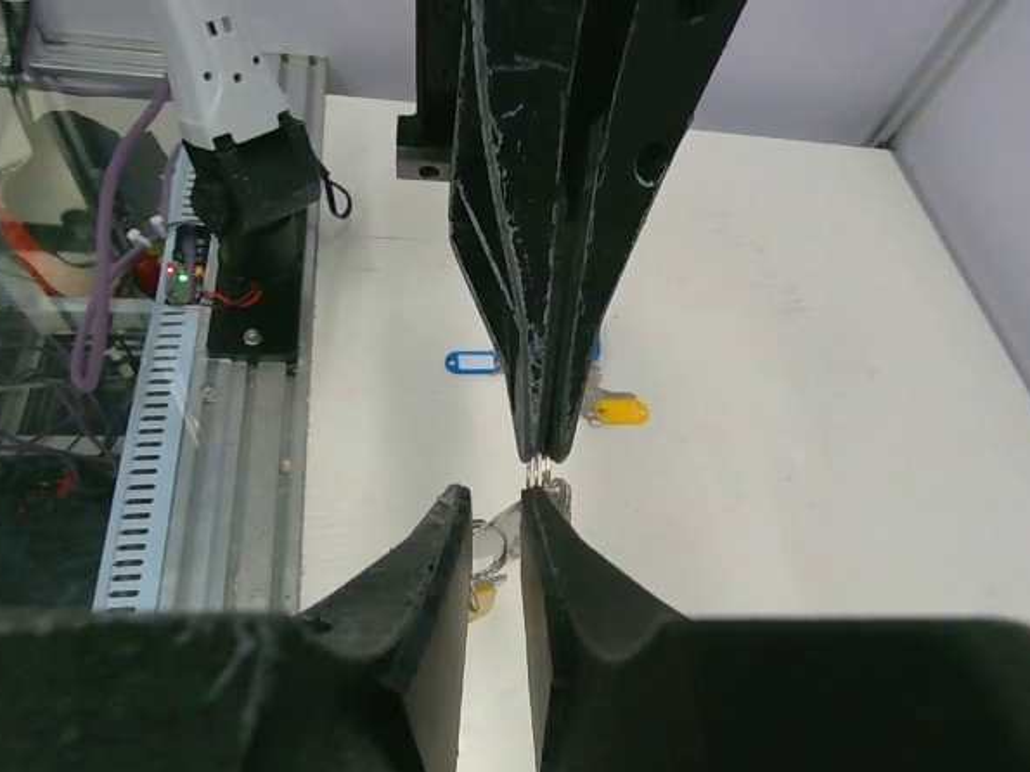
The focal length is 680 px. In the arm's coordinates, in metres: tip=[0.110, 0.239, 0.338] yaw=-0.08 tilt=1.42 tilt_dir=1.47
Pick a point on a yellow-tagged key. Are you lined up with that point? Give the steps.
Yellow-tagged key: pixel (613, 411)
Going straight down, the gripper lands at: (415, 707)
Offset right in the image ≈ 0.148 m
Offset up in the image ≈ 0.234 m
Image right, in the arm's axes = (cos(yaw), sin(yaw)) = (cos(-0.08), sin(-0.08)) = (0.997, -0.080)
Image up, in the arm's axes = (-sin(yaw), cos(yaw)) = (0.080, 0.997)
Move = offset right × image right + offset up × image up = 0.148 × (0.997, -0.080) + 0.234 × (0.080, 0.997) = (0.166, 0.221) m
Goal = tip + move = (0.110, 0.239) + (0.166, 0.221) = (0.276, 0.460) m
Length of the move = √(0.166² + 0.221²) = 0.276 m
Lined up (within 0.02 m)? 0.276 ≥ 0.02, so no
